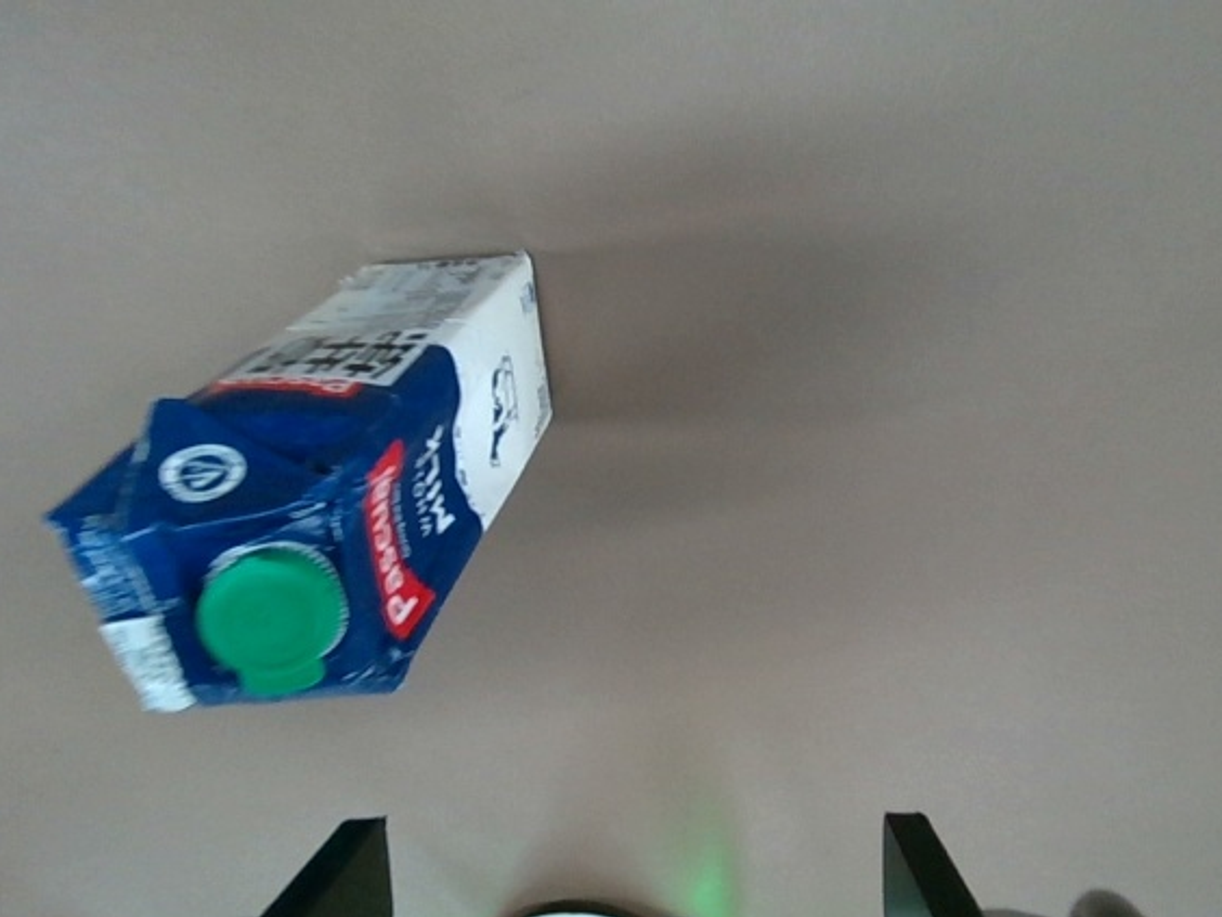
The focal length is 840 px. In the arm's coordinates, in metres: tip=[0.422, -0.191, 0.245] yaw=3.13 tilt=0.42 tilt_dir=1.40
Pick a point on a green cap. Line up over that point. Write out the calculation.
Green cap: pixel (269, 612)
Going straight down, the gripper lands at: (701, 373)
Error right in the image ≈ -0.095 m
Error up in the image ≈ 0.013 m, ignoring height (the point only appears below the landing spot because of the viewpoint)
Image right, in the arm's axes = (cos(yaw), sin(yaw)) = (cos(3.13), sin(3.13)) = (-1.000, 0.012)
Image up, in the arm's axes = (-sin(yaw), cos(yaw)) = (-0.012, -1.000)
Move = error right * image right + error up * image up = -0.095 * (-1.000, 0.012) + 0.013 * (-0.012, -1.000) = (0.095, -0.014) m
New position = tip + move = (0.422, -0.191) + (0.095, -0.014) = (0.517, -0.205) m
Length of the move = sqrt(0.095^2 + (-0.014)^2) = 0.096 m
Lined up already (within 0.02 m)? 0.096 >= 0.02, so no
